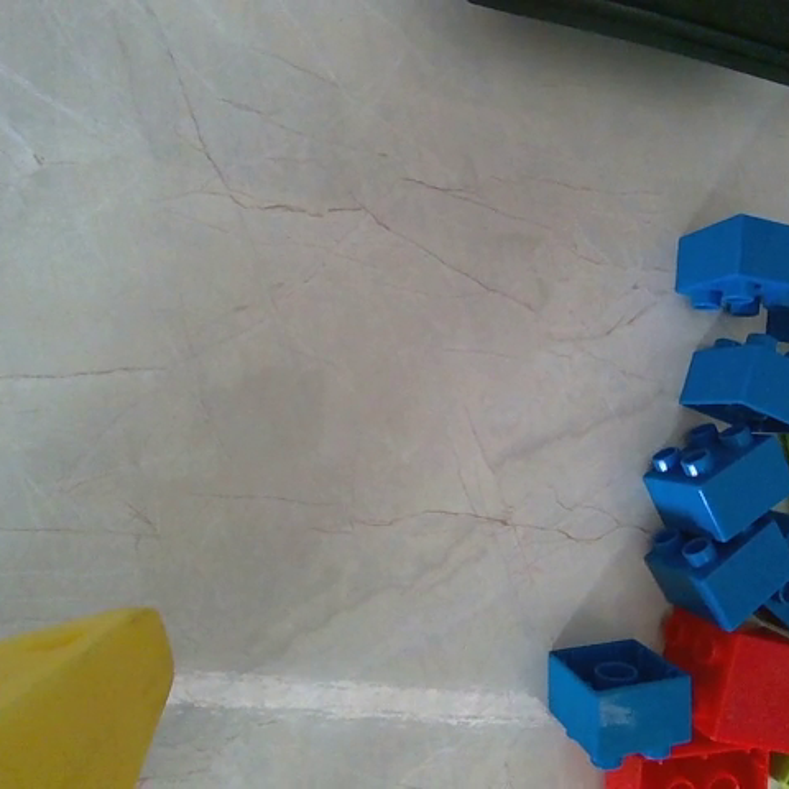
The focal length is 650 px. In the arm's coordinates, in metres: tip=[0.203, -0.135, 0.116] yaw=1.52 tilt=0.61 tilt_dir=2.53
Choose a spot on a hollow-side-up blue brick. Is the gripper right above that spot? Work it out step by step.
Hollow-side-up blue brick: at (620, 699)
Going straight down, the gripper lands at: (366, 536)
Error right in the picture ≈ 0.063 m
Error up in the picture ≈ -0.043 m
Picture right, in the arm's axes = (cos(yaw), sin(yaw)) = (cos(1.52), sin(1.52)) = (0.051, 0.999)
Picture up, in the arm's axes = (-sin(yaw), cos(yaw)) = (-0.999, 0.051)
Move = error right × picture right + error up × picture up = 0.063 × (0.051, 0.999) + (-0.043) × (-0.999, 0.051) = (0.046, 0.061) m
Goal = tip + move = (0.203, -0.135) + (0.046, 0.061) = (0.249, -0.074) m
Distance to move = √(0.046² + 0.061²) = 0.076 m
Lined up (within 0.02 m)? 0.076 ≥ 0.02, so no
